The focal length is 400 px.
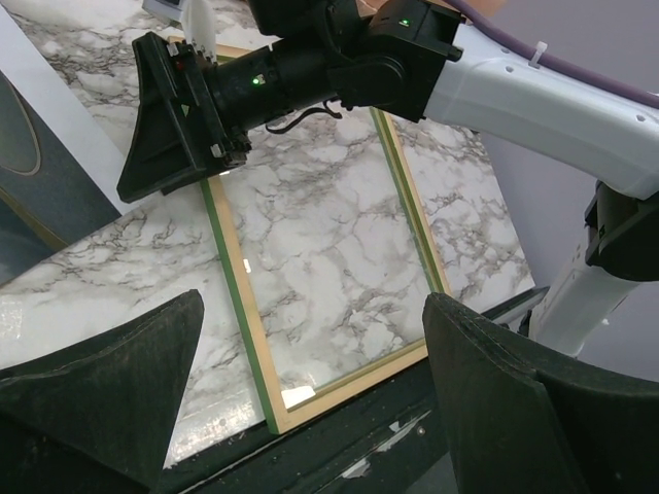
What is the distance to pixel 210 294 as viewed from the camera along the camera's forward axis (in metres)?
0.405

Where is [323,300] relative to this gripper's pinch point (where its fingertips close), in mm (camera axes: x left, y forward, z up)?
(4, 340, -39)

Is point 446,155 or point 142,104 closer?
point 142,104

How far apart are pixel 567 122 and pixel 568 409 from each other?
272 millimetres

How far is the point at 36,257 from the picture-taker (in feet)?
1.053

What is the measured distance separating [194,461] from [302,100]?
1.070ft

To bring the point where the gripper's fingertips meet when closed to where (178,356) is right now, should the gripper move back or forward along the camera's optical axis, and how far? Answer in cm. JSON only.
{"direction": "back", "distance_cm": 2.5}

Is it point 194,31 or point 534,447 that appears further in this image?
point 194,31

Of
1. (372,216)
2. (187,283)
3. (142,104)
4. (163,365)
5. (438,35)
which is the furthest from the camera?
(372,216)

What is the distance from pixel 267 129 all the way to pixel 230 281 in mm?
184

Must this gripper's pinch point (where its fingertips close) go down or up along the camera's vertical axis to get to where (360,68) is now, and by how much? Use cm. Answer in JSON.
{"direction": "up", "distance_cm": 14.3}

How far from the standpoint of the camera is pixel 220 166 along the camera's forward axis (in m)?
0.345

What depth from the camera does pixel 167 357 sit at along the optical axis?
0.377 ft

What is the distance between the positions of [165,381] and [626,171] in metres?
0.323

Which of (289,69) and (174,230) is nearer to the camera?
(289,69)

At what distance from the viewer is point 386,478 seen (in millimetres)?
468

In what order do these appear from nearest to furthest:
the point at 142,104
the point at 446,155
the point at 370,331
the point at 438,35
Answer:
the point at 438,35 → the point at 142,104 → the point at 370,331 → the point at 446,155

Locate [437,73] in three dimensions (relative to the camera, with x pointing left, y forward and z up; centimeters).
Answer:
(-7.1, 27.1, 12.1)

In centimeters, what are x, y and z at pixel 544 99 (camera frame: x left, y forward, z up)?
(-14.2, 26.8, 10.3)

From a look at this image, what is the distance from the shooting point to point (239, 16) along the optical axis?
0.531 m

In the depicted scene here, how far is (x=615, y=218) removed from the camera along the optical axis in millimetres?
325

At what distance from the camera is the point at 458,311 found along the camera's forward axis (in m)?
0.118

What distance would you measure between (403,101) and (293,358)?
0.944ft

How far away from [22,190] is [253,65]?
0.711ft

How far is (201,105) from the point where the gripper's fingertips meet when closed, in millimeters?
223

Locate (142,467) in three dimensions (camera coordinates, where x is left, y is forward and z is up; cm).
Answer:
(4.8, 10.0, -5.4)

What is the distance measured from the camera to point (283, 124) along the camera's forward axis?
20.71 inches
